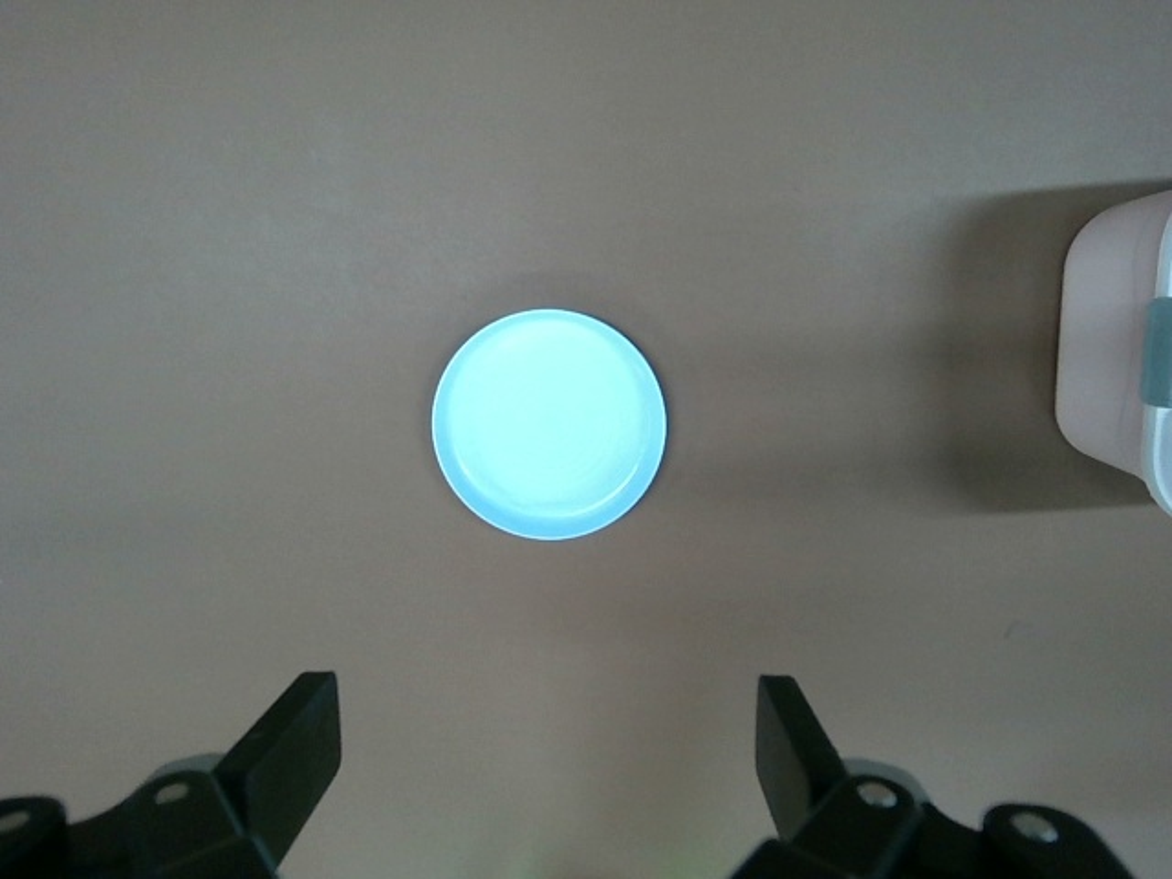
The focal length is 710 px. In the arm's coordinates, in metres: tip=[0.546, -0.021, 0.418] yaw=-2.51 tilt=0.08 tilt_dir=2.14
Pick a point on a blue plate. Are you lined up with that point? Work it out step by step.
Blue plate: pixel (552, 422)
Where the gripper would land: (581, 435)
Gap right in the image ≈ -0.024 m
Gap up in the image ≈ 0.011 m
Image right, in the arm's axes = (cos(yaw), sin(yaw)) = (cos(-2.51), sin(-2.51)) = (-0.807, -0.590)
Image up, in the arm's axes = (-sin(yaw), cos(yaw)) = (0.590, -0.807)
Move = gap right × image right + gap up × image up = -0.024 × (-0.807, -0.590) + 0.011 × (0.590, -0.807) = (0.026, 0.005) m
New position = tip + move = (0.546, -0.021) + (0.026, 0.005) = (0.572, -0.016) m
Distance to move = √(0.026² + 0.005²) = 0.026 m
Lined up (within 0.02 m)? 0.026 ≥ 0.02, so no
